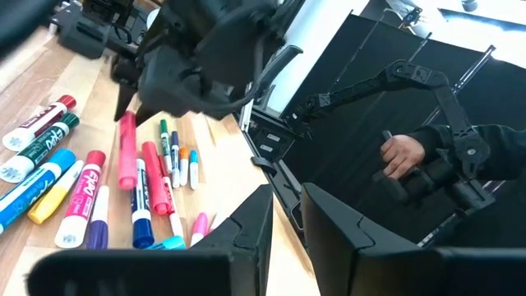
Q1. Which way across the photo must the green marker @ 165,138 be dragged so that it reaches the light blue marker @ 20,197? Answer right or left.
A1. Left.

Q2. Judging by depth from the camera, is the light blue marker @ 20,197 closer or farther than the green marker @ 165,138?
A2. Closer.

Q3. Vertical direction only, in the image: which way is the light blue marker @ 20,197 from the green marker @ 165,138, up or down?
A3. Down.

